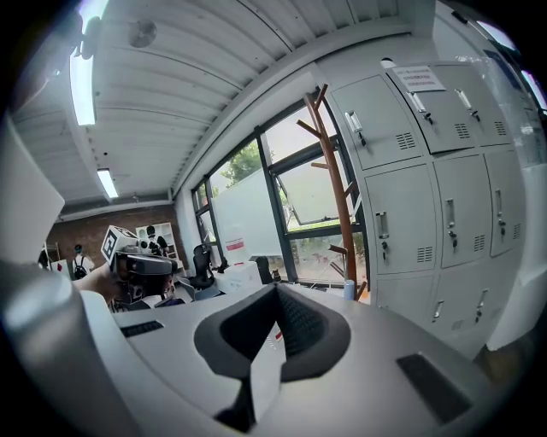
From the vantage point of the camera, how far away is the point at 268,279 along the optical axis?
180.2 cm

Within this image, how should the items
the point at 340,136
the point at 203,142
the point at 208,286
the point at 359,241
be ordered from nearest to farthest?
1. the point at 340,136
2. the point at 359,241
3. the point at 203,142
4. the point at 208,286

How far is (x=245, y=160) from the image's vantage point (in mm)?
1972

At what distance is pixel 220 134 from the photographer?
1684 millimetres

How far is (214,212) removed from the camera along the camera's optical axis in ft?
8.640

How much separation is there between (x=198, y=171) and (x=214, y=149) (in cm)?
81.2

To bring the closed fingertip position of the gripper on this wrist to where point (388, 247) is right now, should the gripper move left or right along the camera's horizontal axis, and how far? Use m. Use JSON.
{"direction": "right", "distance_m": 0.475}

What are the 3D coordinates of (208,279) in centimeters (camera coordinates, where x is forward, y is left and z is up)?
(223.5, 129.0, -115.7)

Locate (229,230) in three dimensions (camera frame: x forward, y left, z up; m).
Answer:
(1.436, 0.525, -0.122)

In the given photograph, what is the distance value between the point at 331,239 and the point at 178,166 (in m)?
3.398

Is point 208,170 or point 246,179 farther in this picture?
point 208,170

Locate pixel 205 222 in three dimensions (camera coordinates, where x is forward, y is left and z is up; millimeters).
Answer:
(3090, 1789, -52)

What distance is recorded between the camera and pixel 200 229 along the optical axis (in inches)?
127.41

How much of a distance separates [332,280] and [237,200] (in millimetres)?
1873

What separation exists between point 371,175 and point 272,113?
1635mm

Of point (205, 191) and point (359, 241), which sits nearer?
point (359, 241)

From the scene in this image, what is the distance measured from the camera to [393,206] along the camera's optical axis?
401 millimetres

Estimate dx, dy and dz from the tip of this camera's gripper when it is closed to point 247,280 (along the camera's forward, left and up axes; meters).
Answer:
(1.260, 0.306, -0.626)

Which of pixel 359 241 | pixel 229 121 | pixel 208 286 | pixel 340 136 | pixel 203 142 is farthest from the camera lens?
pixel 208 286

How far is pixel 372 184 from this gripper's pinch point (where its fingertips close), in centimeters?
55.5

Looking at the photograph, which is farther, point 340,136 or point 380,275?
point 340,136

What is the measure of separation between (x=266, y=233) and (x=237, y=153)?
1.455m

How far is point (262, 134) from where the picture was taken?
164.5 centimetres

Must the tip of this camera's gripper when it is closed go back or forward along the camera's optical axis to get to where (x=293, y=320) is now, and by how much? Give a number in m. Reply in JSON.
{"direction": "back", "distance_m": 0.030}

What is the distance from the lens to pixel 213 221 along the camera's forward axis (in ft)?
8.725

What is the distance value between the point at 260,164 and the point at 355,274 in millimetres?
1832

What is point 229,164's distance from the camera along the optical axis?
2217mm
